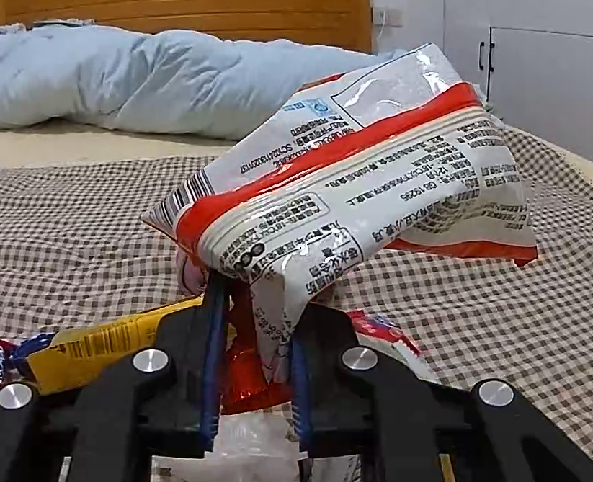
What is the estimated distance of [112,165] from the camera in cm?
72.0

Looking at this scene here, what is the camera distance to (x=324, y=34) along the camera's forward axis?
6.004ft

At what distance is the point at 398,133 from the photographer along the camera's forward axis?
10.6 centimetres

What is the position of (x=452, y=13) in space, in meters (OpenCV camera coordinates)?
(0.793, -1.074, 1.874)

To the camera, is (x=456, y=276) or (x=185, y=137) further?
(x=185, y=137)

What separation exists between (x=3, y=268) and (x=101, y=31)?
2.936 ft

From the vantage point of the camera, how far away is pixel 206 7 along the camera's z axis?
5.555 feet

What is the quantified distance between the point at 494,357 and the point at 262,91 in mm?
682

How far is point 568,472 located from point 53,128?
124.7 cm

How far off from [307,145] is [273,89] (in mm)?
780

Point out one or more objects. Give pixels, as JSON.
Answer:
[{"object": "clear plastic scrap", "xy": [252, 471]}]

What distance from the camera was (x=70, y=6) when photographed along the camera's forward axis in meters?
1.57

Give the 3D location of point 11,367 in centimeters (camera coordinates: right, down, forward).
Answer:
(-19.5, 9.8, 25.8)

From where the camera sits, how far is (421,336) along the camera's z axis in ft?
1.14

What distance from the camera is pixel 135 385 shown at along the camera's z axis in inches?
2.83

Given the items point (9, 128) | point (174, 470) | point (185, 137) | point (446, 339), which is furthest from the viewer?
point (9, 128)

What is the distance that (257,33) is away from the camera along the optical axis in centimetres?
177.9

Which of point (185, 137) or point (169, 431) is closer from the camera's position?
point (169, 431)
